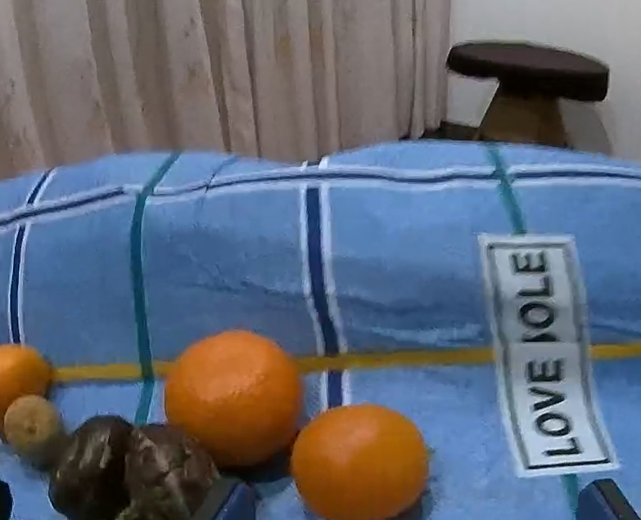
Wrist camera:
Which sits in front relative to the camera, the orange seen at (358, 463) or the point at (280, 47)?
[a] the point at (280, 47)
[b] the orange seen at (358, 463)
[b]

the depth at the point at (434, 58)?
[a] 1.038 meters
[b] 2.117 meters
[b]

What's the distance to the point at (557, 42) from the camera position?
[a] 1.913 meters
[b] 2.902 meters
[a]

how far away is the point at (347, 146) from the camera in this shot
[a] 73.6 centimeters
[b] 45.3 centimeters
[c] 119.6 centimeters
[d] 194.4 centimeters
[d]

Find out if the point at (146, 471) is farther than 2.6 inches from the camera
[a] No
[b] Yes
[b]

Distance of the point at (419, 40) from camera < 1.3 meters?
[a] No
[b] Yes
[a]

